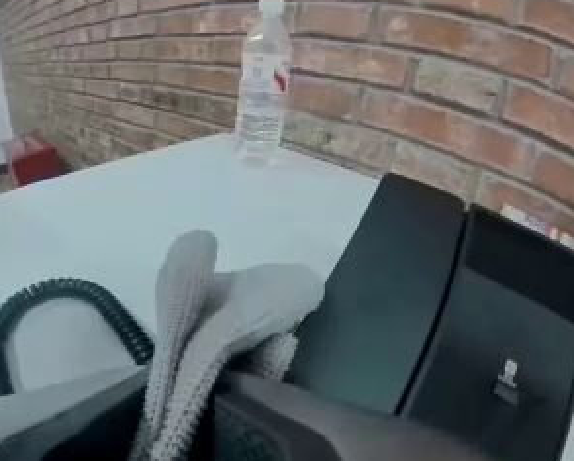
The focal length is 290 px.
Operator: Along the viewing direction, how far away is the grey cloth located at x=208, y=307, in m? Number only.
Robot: 0.105
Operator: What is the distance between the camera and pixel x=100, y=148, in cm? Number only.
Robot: 87.2
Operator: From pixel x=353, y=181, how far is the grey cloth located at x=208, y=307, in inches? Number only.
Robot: 15.0
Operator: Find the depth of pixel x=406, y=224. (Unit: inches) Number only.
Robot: 6.0
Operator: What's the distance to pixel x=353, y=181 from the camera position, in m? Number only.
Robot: 0.450
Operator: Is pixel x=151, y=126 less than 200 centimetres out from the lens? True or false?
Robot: true
